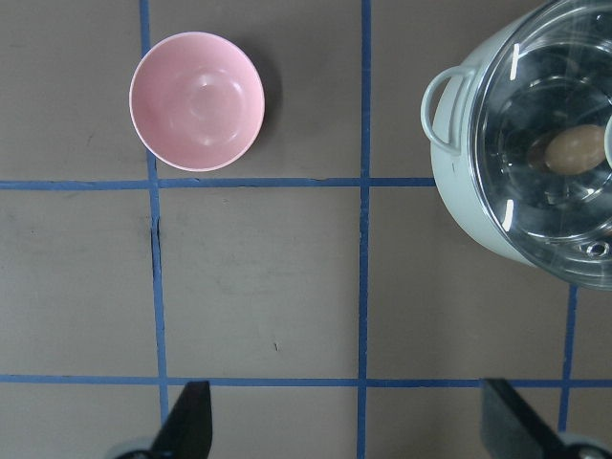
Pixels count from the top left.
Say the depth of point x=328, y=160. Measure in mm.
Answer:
493
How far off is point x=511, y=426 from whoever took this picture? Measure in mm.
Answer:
123
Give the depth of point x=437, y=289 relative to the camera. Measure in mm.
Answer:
507
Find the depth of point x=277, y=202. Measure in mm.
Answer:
501
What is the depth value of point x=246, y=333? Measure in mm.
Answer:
522
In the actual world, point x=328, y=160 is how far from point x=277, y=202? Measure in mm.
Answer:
74
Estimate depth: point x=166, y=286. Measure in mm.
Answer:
518
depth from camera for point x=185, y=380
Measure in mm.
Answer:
532
